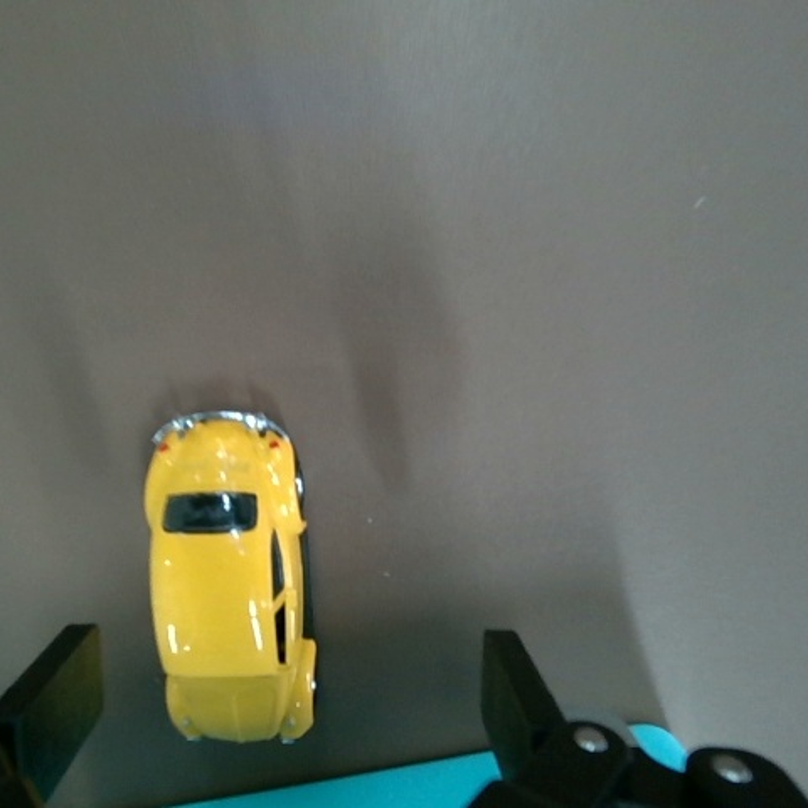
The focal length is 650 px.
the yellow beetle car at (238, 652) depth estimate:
171 mm
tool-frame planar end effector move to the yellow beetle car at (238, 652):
left by 16 mm and down by 6 mm
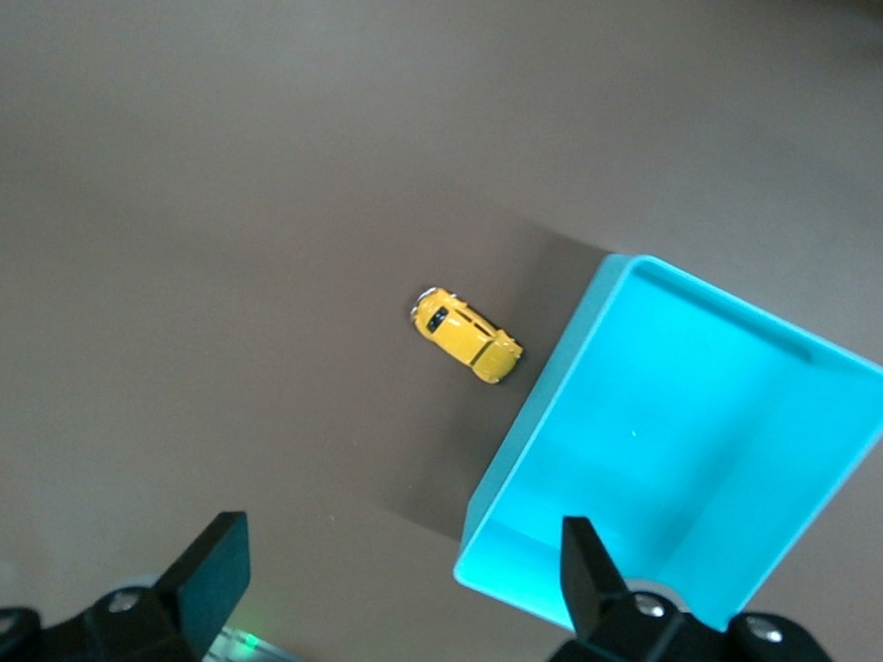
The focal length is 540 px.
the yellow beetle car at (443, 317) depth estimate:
468 mm
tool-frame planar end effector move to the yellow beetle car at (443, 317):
right by 13 mm and up by 37 mm
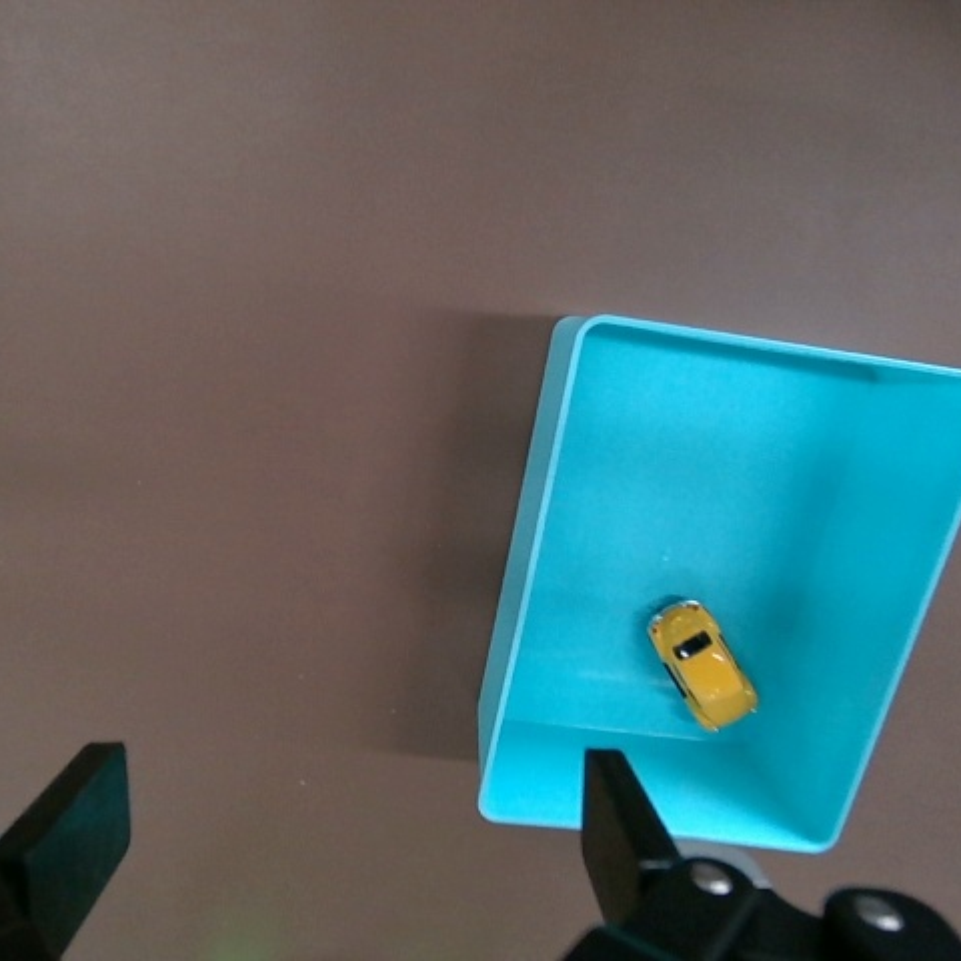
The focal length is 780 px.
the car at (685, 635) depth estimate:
531 mm
